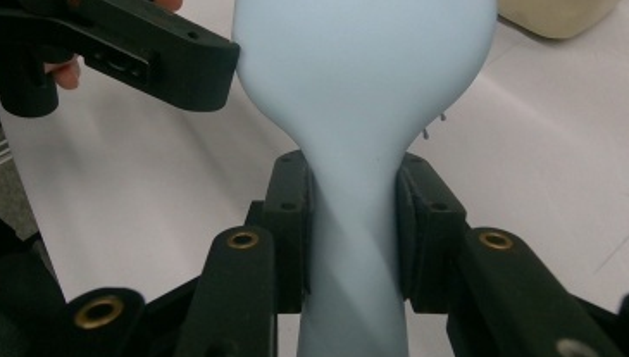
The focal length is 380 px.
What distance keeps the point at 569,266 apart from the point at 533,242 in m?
0.018

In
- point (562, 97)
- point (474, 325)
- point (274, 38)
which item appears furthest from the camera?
point (562, 97)

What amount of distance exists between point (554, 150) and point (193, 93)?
195 millimetres

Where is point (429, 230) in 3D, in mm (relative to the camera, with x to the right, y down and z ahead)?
(23, 10, 74)

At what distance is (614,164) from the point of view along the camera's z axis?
7.78 inches

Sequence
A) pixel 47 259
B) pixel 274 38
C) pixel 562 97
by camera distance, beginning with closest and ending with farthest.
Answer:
1. pixel 274 38
2. pixel 562 97
3. pixel 47 259

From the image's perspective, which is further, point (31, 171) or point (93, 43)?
point (31, 171)

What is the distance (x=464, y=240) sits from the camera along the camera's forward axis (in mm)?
72

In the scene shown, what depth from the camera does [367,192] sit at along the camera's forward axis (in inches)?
3.48

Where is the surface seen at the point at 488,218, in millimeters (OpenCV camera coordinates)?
(89, 20, 190)

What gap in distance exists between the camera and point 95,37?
0.284 feet

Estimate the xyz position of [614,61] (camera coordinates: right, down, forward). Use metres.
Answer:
(0.190, -0.074, 0.232)

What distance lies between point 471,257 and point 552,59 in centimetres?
23.1

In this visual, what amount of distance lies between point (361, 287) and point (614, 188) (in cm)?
18.0

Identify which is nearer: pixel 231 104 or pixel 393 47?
pixel 393 47

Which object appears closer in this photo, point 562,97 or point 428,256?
point 428,256

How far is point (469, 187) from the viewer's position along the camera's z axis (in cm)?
20.0

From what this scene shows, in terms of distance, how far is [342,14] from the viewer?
80 millimetres

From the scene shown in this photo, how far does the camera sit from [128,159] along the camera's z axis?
23.2 centimetres

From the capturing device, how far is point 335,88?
84 millimetres

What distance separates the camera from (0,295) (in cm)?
33.1

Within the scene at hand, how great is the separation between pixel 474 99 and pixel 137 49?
0.198m

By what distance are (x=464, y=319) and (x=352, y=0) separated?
6.7cm
